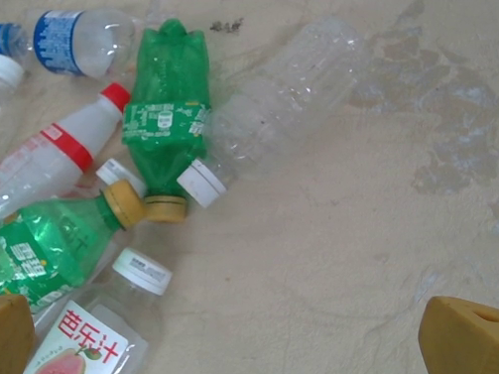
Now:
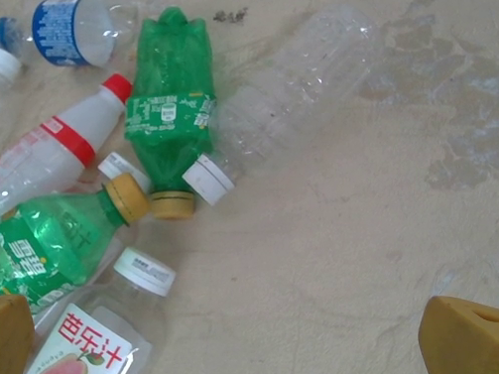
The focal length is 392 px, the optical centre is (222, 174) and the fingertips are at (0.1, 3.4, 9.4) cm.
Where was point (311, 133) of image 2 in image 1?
[301, 139]
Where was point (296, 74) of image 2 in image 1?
[285, 84]
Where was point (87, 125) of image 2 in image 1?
[86, 132]
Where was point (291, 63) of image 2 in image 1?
[281, 73]
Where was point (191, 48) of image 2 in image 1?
[189, 57]
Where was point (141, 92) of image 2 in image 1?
[139, 99]
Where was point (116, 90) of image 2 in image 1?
[114, 99]
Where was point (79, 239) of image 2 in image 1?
[77, 242]
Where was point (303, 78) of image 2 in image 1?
[292, 87]
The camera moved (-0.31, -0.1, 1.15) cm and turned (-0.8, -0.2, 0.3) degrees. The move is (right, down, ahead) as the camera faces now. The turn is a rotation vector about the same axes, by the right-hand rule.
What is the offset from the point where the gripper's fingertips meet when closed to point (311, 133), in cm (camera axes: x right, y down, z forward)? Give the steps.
Match in image 1: (301, 139)
Lens distortion: small
Without the rotation = (301, 139) rotated by (0.8, 0.2, -0.3) degrees = (302, 133)
Disparity in x = 302 - 311 = -9 px, too small to triangulate
Depth: about 27.0 cm
Right of the camera = (x - centre x) * depth / focal length = (311 - 222) * 27.0 / 392 = 6.1 cm
Down from the camera = (y - centre y) * depth / focal length = (133 - 174) * 27.0 / 392 = -2.8 cm
Offset = (right, down, depth) - fingertips = (6.1, -2.8, 27.0) - (0.1, 3.4, 9.4) = (6.0, -6.2, 17.6) cm
Between the fingers? no
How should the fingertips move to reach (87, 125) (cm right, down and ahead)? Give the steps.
Match in image 1: (86, 132)
Lens distortion: small
Without the rotation = (86, 132) rotated by (0.8, 0.2, -0.3) degrees = (87, 127)
Disparity in y = 127 - 125 = 2 px, too small to triangulate
Depth: about 30.4 cm
Right of the camera = (x - centre x) * depth / focal length = (87 - 222) * 30.4 / 392 = -10.5 cm
Down from the camera = (y - centre y) * depth / focal length = (125 - 174) * 30.4 / 392 = -3.8 cm
Offset = (right, down, depth) - fingertips = (-10.5, -3.8, 30.4) - (0.1, 3.4, 9.4) = (-10.6, -7.2, 21.0) cm
Between the fingers? no
